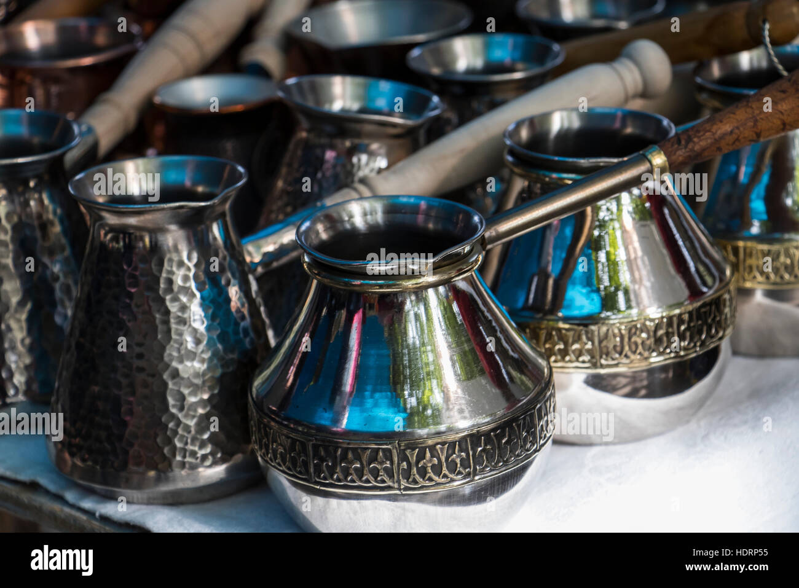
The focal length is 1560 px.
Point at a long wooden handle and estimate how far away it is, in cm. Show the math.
Location: (482, 141)
Opposite edges: (245, 253), (664, 55)
Span in pixels = sqrt((664 - 245)^2 + (253 - 55)^2) = 463 px
Actual span: about 18.4 cm
Depth = focal length * actual span / span in pixels = 1560 * 18.4 / 463 = 62.0 cm
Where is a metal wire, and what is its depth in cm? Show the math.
Location: (771, 48)
Opposite edges: (763, 19), (783, 75)
Span in pixels = sqrt((783 - 763)^2 + (75 - 19)^2) = 59 px
Actual span: about 2.4 cm
Depth = focal length * actual span / span in pixels = 1560 * 2.4 / 59 = 63.5 cm
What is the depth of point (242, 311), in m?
0.545
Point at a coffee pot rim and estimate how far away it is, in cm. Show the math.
Location: (157, 206)
Opposite edges: (70, 188), (246, 180)
Span in pixels = sqrt((246 - 70)^2 + (188 - 180)^2) = 176 px
Actual span: about 6.0 cm
Depth = focal length * actual span / span in pixels = 1560 * 6.0 / 176 = 53.2 cm
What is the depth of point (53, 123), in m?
0.609
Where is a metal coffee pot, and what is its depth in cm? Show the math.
Location: (160, 335)
Opposite edges: (153, 501), (165, 158)
Span in pixels = sqrt((165 - 153)^2 + (501 - 158)^2) = 343 px
Actual span: about 11.8 cm
Depth = focal length * actual span / span in pixels = 1560 * 11.8 / 343 = 53.7 cm
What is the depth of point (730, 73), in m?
0.656
